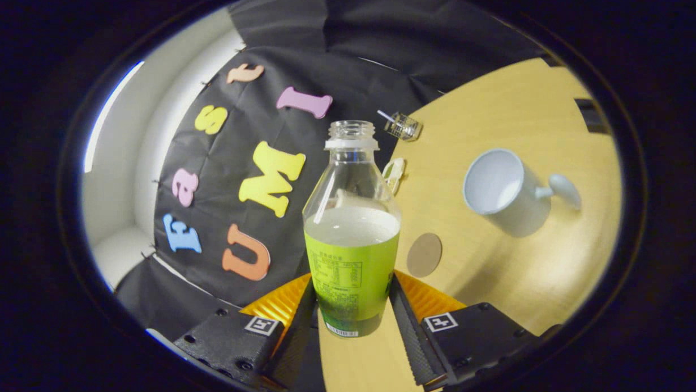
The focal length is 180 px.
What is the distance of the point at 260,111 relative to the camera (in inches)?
31.08

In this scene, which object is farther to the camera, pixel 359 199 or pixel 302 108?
pixel 302 108

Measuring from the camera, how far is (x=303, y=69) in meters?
0.771

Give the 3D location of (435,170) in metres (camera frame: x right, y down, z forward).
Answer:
(0.231, -0.079, 0.437)

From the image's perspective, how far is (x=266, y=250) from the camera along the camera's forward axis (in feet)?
2.708

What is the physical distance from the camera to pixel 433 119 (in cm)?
58.0

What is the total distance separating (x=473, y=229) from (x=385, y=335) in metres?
0.311

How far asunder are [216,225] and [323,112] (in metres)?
0.902

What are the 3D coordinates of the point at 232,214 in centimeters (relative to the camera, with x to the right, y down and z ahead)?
(-61.1, 10.7, 82.1)

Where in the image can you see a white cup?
(499, 187)

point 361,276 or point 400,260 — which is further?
point 400,260

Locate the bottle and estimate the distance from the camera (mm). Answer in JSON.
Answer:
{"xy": [351, 242], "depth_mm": 91}

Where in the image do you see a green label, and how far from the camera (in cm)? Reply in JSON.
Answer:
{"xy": [351, 276], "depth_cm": 9.5}

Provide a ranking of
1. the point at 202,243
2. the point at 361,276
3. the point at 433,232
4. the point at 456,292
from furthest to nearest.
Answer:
the point at 202,243, the point at 433,232, the point at 456,292, the point at 361,276

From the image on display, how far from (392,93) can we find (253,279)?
54.84 inches

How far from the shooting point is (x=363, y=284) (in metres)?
0.097

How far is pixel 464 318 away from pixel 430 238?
0.309 m

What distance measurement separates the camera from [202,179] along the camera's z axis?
30.89 inches

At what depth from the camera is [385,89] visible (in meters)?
0.815

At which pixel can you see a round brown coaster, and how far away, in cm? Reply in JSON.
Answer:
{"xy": [424, 254], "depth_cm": 33.0}

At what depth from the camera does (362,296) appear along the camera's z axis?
0.100 meters
